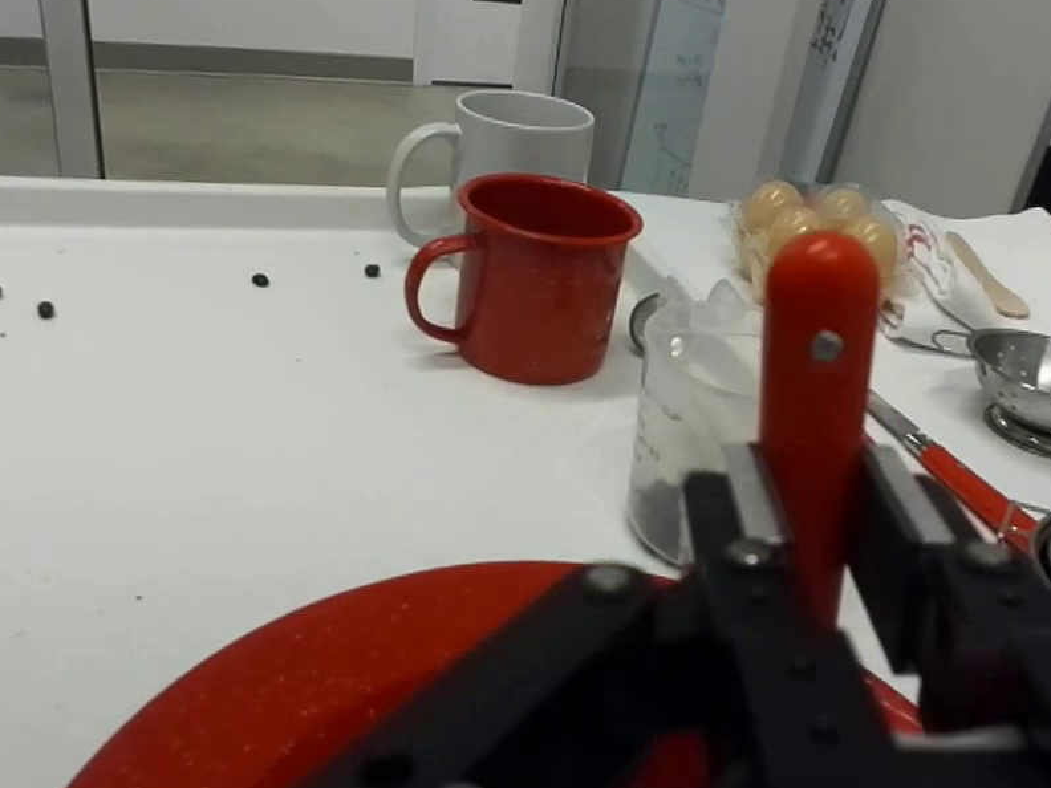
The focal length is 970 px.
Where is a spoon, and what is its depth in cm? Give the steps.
Location: (822, 366)
Opposite edges: (759, 425), (863, 430)
Size in pixels = √((863 − 759)² + (430 − 425)²) = 104 px
Physical size ≈ 1.7 cm
Distance from the camera = focal length × physical size ÷ size in pixels = 970 × 1.7 ÷ 104 = 15.9 cm
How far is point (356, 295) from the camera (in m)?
0.523
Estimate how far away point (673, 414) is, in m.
0.344
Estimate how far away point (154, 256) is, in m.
0.524
